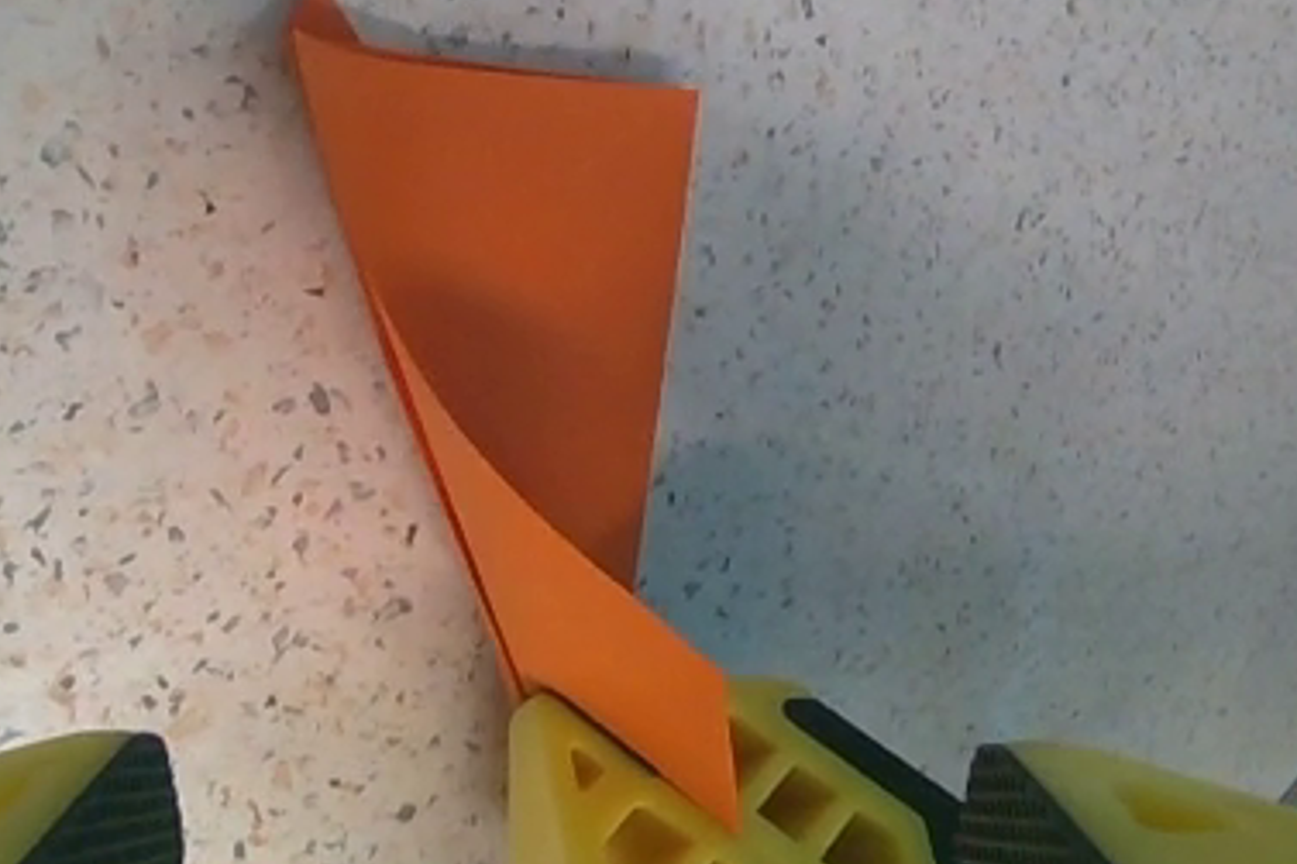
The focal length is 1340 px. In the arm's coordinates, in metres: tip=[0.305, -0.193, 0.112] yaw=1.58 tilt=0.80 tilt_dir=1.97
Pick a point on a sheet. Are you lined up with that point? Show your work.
Sheet: pixel (517, 263)
Where the gripper would land if lowered vertically: (4, 465)
Offset right in the image: about 0.080 m
Offset up in the image: about 0.017 m
Image right, in the arm's axes = (cos(yaw), sin(yaw)) = (cos(1.58), sin(1.58)) = (-0.009, 1.000)
Image up, in the arm's axes = (-sin(yaw), cos(yaw)) = (-1.000, -0.009)
Move = offset right * image right + offset up * image up = 0.080 * (-0.009, 1.000) + 0.017 * (-1.000, -0.009) = (-0.018, 0.080) m
Goal = tip + move = (0.305, -0.193) + (-0.018, 0.080) = (0.287, -0.113) m
Distance to move = sqrt((-0.018)^2 + 0.080^2) = 0.082 m
Lined up (within 0.02 m)? 0.082 >= 0.02, so no
